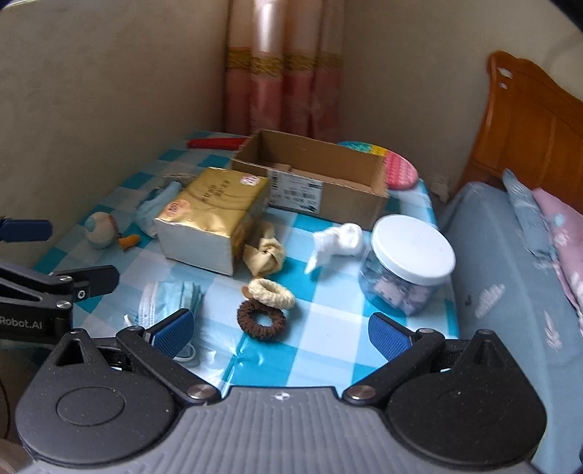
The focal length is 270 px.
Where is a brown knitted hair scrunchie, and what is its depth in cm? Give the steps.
Location: (250, 308)
Edges: (237, 311), (282, 330)
Apparent size = sqrt((282 - 237)^2 + (330 - 311)^2) = 49 px
True size ≈ 4.6 cm
Depth = focal length * true size / apparent size = 270 * 4.6 / 49 = 25.3 cm
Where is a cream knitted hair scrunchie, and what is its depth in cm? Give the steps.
Location: (268, 292)
Edges: (248, 285), (294, 302)
Apparent size = sqrt((294 - 248)^2 + (302 - 285)^2) = 49 px
True size ≈ 4.8 cm
Depth = focal length * true size / apparent size = 270 * 4.8 / 49 = 26.4 cm
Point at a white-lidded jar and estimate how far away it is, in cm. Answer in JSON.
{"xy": [410, 259], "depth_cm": 24.7}
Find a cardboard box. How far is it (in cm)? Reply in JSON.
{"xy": [310, 163], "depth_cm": 47.1}
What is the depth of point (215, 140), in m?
0.553
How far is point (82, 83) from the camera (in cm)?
25.8
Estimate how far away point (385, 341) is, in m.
0.114
